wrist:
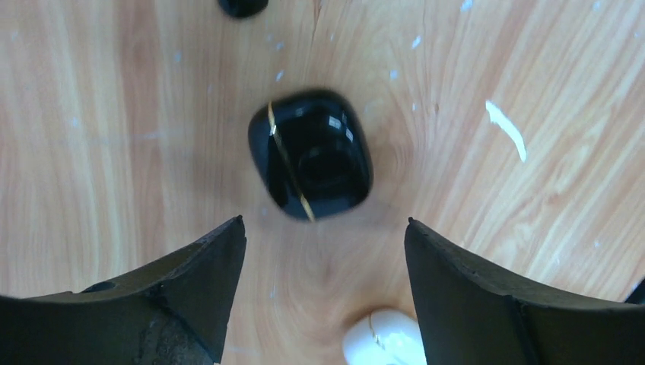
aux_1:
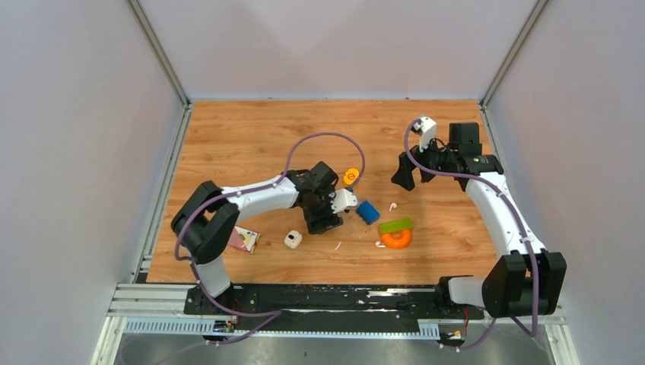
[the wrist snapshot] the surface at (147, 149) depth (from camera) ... 146mm.
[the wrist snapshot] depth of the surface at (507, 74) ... 131mm.
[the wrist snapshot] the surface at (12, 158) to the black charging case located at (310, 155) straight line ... 139mm.
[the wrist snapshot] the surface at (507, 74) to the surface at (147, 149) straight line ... 156mm.
